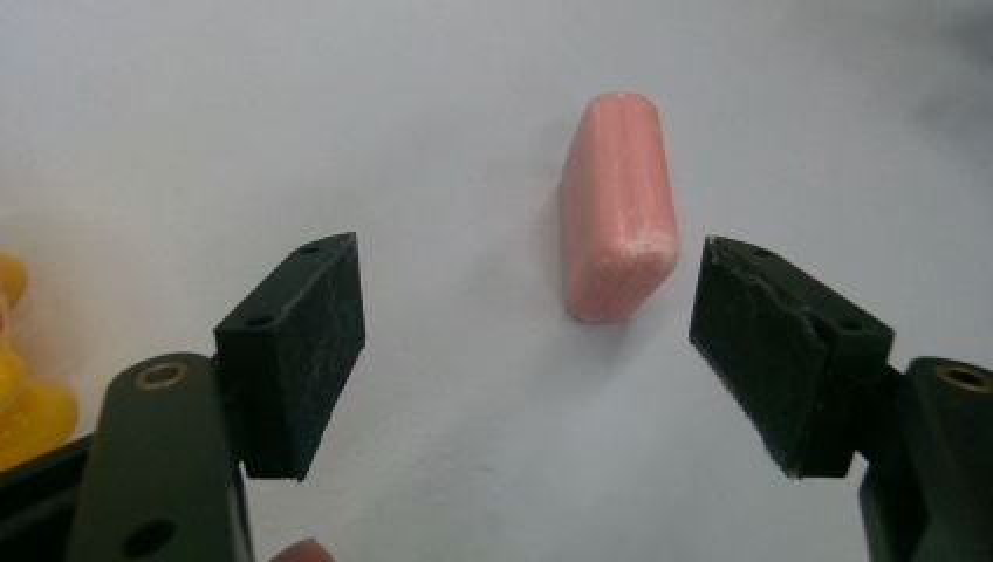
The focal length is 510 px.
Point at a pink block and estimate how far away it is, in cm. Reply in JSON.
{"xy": [617, 207], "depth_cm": 16.7}
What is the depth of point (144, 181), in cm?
21.5
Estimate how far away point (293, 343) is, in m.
0.077
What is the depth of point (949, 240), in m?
0.247
